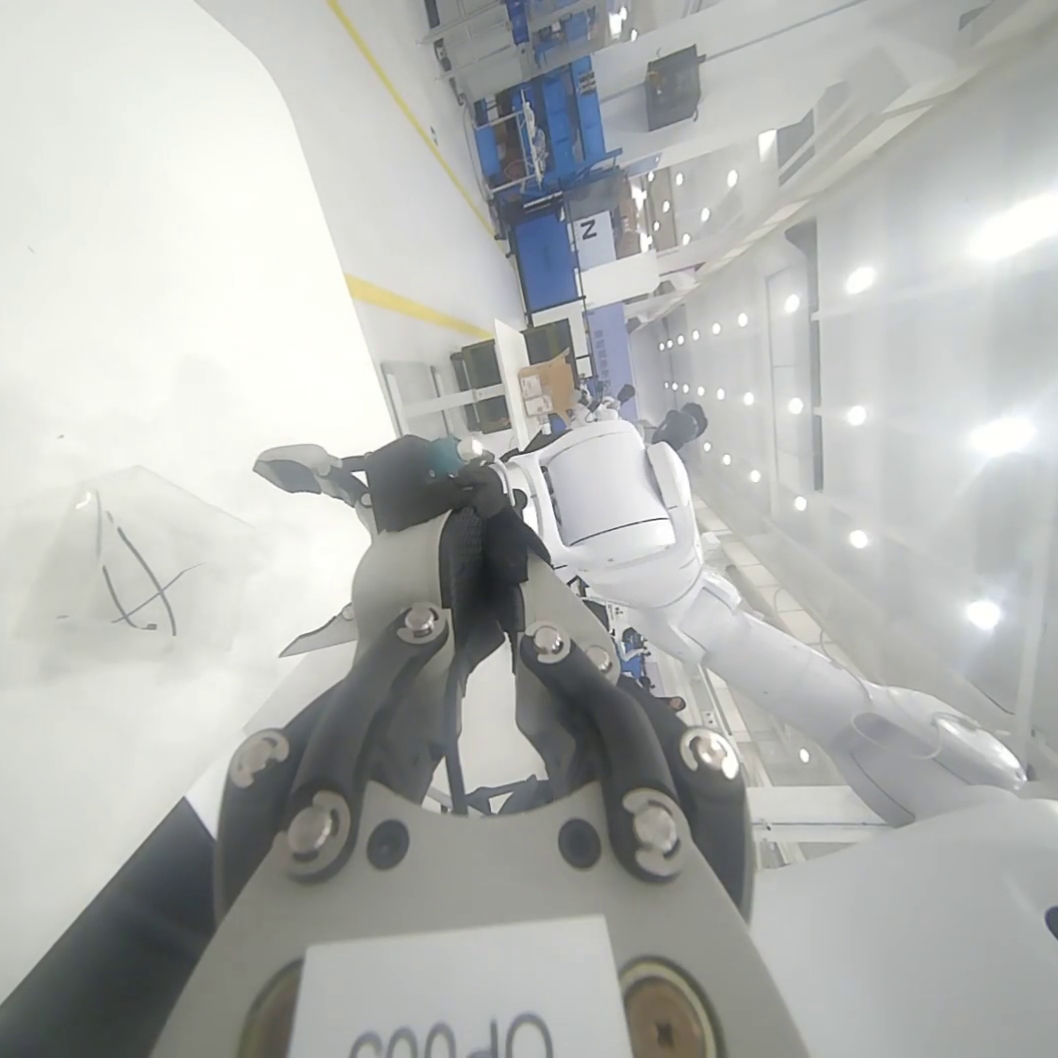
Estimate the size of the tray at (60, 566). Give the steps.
Real span ~ 12.2 cm
Opposite edges: (112, 660), (183, 489)
Span in pixels = sqrt((183 - 112)**2 + (660 - 489)**2) = 185 px
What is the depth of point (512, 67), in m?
4.12
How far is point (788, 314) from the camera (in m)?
5.55
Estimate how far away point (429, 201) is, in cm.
308.8
